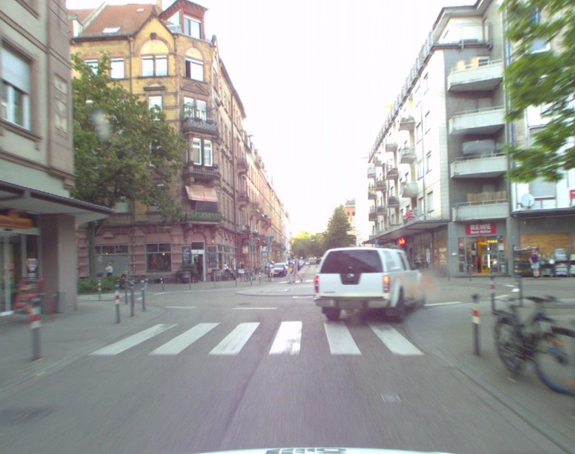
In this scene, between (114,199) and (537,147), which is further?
(114,199)

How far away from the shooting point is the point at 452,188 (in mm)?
31715

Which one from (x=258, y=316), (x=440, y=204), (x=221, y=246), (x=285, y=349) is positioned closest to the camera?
(x=285, y=349)

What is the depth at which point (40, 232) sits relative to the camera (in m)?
15.0

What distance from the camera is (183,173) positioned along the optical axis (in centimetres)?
3818

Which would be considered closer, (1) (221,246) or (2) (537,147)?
(2) (537,147)

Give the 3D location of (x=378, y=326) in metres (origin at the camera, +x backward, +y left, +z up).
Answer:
(-10.80, -1.99, -2.18)

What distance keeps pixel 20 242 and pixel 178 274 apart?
71.5ft

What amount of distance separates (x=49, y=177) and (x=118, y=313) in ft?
14.4

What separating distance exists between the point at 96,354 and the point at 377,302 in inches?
221

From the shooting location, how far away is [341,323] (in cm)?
1119

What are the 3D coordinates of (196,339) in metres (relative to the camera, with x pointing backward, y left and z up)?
(-9.51, 1.75, -2.14)

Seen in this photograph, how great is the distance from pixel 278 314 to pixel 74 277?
683 cm

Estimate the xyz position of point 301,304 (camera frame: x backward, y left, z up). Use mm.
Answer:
(-16116, -438, -2508)

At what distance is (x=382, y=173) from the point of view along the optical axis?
188ft

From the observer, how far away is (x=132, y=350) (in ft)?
27.7

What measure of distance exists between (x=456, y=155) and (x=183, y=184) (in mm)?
19670

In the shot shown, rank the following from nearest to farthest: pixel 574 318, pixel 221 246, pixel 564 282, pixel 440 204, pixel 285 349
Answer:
pixel 574 318 < pixel 285 349 < pixel 564 282 < pixel 440 204 < pixel 221 246

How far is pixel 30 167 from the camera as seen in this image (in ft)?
45.6

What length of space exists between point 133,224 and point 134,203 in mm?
1638

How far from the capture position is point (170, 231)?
37735 mm

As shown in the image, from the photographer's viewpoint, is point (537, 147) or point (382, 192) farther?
point (382, 192)

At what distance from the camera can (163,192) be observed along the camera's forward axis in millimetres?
33811
